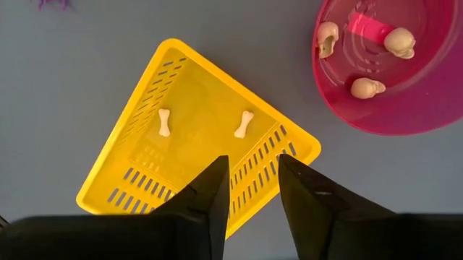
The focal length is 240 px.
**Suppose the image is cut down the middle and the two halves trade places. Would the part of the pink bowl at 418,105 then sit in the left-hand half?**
yes

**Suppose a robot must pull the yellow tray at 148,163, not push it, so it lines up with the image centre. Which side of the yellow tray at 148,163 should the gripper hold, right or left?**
right

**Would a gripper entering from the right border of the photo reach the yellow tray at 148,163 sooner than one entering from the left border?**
no

